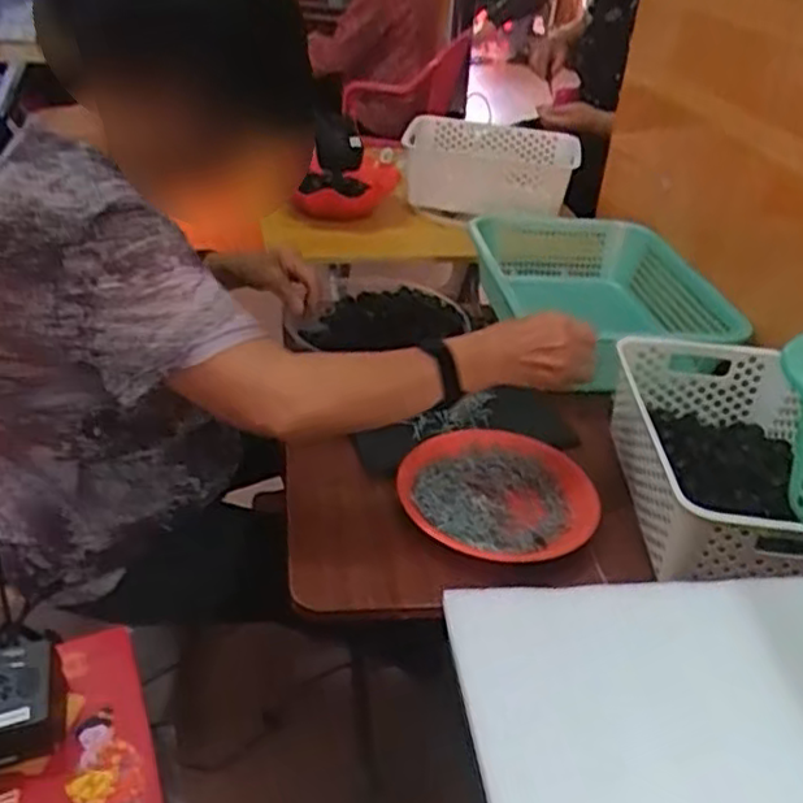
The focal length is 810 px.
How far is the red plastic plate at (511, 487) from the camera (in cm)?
80.7
